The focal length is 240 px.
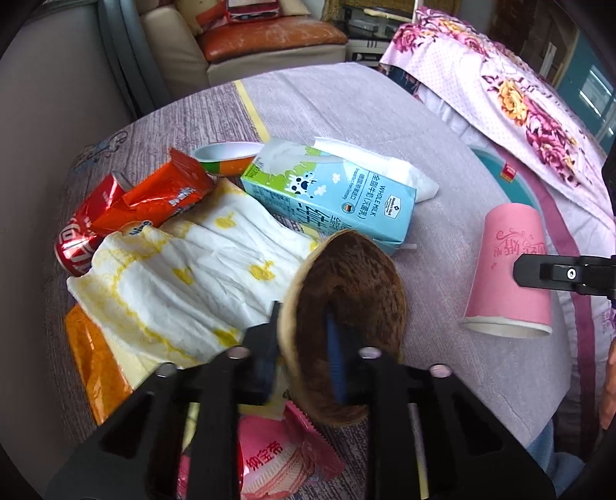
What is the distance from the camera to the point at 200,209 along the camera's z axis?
0.565 feet

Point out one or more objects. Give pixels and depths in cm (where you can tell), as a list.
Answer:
- pink cup [508, 269]
- red can [85, 239]
- pink wafer packet [277, 462]
- orange wrapper [162, 196]: 13.6 cm
- white tissue [385, 165]: 19.2 cm
- blue milk carton [339, 200]: 15.2 cm

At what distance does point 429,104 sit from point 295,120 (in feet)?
1.804

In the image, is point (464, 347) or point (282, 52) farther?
point (282, 52)

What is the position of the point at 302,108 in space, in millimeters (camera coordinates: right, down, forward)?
(2, -172, 251)

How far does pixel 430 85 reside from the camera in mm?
464

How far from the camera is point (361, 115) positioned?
0.826 feet

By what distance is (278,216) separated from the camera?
0.187 m

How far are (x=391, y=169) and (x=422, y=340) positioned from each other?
144mm

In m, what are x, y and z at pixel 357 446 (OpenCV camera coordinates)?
(0.038, 0.133, 0.116)

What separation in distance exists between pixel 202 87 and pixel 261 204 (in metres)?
0.935

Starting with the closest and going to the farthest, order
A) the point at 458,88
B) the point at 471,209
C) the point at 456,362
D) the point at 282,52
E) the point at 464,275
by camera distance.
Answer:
the point at 456,362 → the point at 464,275 → the point at 471,209 → the point at 458,88 → the point at 282,52

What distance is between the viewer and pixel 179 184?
0.136 metres

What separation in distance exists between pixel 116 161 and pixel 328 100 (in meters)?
0.297

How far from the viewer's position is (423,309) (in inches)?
6.18

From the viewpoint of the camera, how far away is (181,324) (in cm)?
10.1

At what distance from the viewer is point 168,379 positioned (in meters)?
0.061

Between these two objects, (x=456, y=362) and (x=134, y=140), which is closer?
(x=456, y=362)
